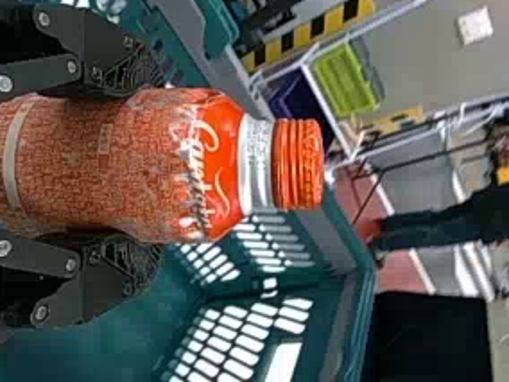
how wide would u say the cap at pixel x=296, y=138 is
Somewhere near 0.7 inches.

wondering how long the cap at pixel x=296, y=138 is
Around 1.3 inches, longest side.

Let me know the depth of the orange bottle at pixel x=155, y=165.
Its depth is about 5.1 inches.

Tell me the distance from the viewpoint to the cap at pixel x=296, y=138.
About 5.7 inches from the camera.

